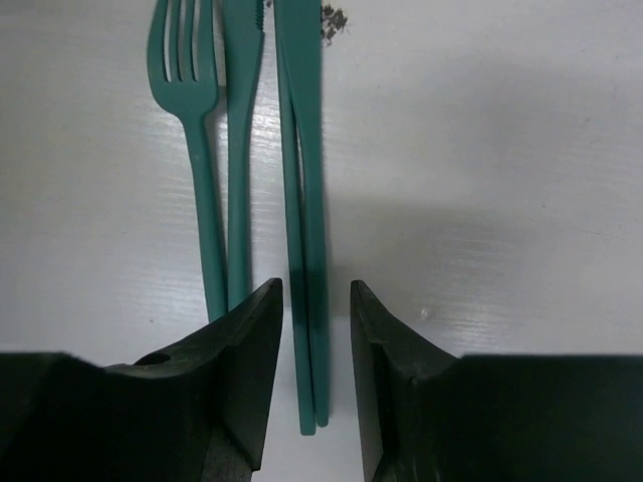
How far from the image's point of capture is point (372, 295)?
123 mm

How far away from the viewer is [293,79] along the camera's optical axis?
0.138m

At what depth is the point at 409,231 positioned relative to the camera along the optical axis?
151 millimetres

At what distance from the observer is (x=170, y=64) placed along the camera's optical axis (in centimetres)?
13.0

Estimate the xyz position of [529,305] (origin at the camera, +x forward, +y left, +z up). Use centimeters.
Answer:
(15.6, -7.9, -2.7)

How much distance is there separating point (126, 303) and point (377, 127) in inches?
4.95

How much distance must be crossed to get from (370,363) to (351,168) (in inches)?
3.06

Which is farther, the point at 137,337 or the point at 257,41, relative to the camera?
the point at 137,337

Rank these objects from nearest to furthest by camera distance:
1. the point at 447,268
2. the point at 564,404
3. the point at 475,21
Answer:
1. the point at 564,404
2. the point at 475,21
3. the point at 447,268

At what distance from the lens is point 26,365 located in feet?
0.109

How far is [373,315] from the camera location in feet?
0.343

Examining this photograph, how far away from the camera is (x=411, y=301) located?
0.518ft

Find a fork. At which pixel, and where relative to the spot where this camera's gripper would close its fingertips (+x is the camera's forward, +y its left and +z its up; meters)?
(193, 121), offset (-0.013, 0.042, 0.060)

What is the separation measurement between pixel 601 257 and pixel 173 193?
166mm

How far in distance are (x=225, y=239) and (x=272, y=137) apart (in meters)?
0.044

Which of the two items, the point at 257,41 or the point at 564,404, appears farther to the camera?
the point at 257,41

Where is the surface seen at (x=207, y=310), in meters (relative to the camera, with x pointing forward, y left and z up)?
(0.164, 0.051, -0.030)

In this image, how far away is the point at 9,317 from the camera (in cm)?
17.1
